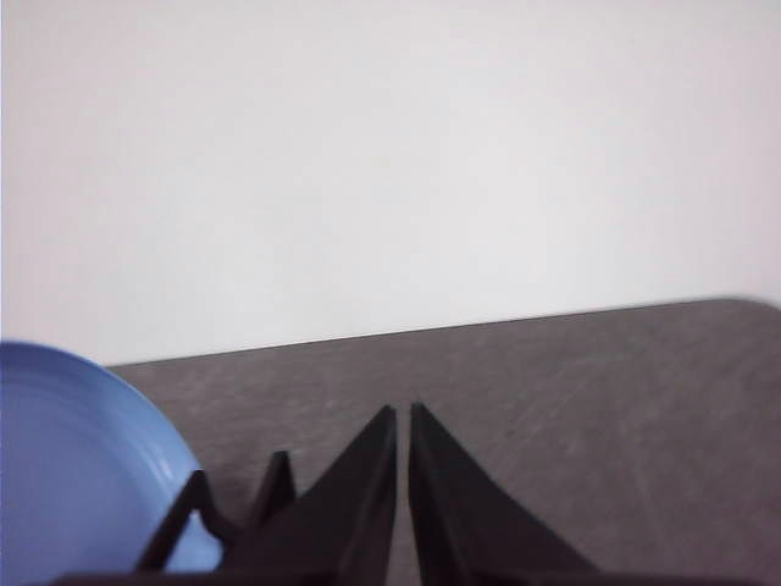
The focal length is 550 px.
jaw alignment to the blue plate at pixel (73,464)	Left by 19.7 centimeters and down by 14.6 centimeters
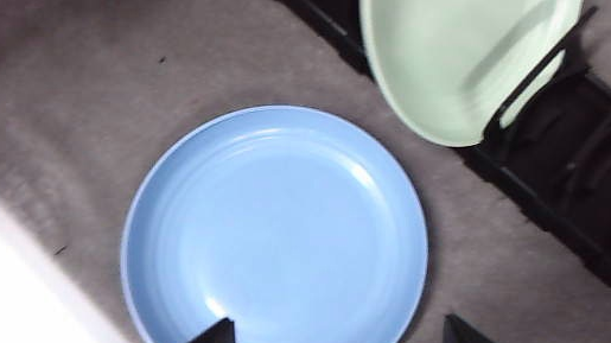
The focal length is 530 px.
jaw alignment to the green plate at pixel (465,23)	Right by 8.9 centimeters and up by 5.6 centimeters
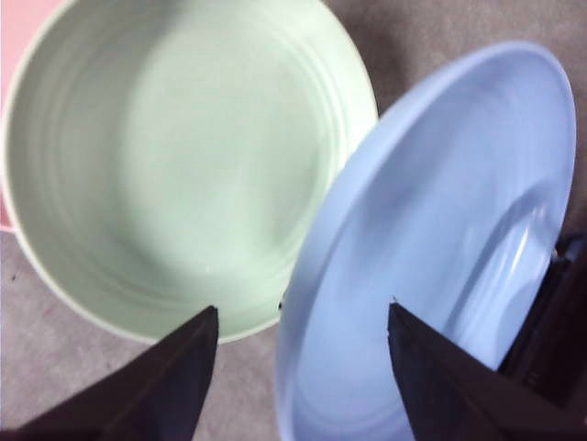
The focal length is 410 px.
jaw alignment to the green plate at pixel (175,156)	Left by 7.0 centimeters and up by 2.2 centimeters
